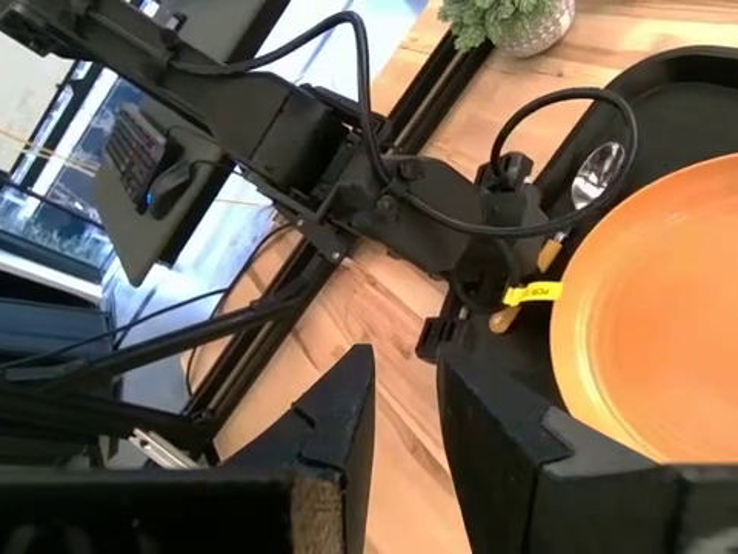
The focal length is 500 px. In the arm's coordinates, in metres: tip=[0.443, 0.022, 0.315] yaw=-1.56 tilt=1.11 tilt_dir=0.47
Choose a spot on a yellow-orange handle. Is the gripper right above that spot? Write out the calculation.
Yellow-orange handle: at (501, 328)
Spot straight below the gripper: (721, 511)
Gap right in the image ≈ -0.119 m
Gap up in the image ≈ 0.164 m
Image right, in the arm's axes = (cos(yaw), sin(yaw)) = (cos(-1.56), sin(-1.56)) = (0.011, -1.000)
Image up, in the arm's axes = (-sin(yaw), cos(yaw)) = (1.000, 0.011)
Move = gap right * image right + gap up * image up = -0.119 * (0.011, -1.000) + 0.164 * (1.000, 0.011) = (0.163, 0.121) m
Goal = tip + move = (0.443, 0.022) + (0.163, 0.121) = (0.606, 0.143) m
Length of the move = sqrt(0.163^2 + 0.121^2) = 0.203 m
Lined up (within 0.02 m)? 0.203 >= 0.02, so no
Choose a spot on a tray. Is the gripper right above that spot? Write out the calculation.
Tray: at (724, 100)
Spot straight below the gripper: (721, 511)
Gap right in the image ≈ 0.104 m
Gap up in the image ≈ 0.298 m
Image right, in the arm's axes = (cos(yaw), sin(yaw)) = (cos(-1.56), sin(-1.56)) = (0.011, -1.000)
Image up, in the arm's axes = (-sin(yaw), cos(yaw)) = (1.000, 0.011)
Move = gap right * image right + gap up * image up = 0.104 * (0.011, -1.000) + 0.298 * (1.000, 0.011) = (0.299, -0.101) m
Goal = tip + move = (0.443, 0.022) + (0.299, -0.101) = (0.742, -0.079) m
Length of the move = sqrt(0.299^2 + (-0.101)^2) = 0.316 m
Lined up (within 0.02 m)? 0.316 >= 0.02, so no
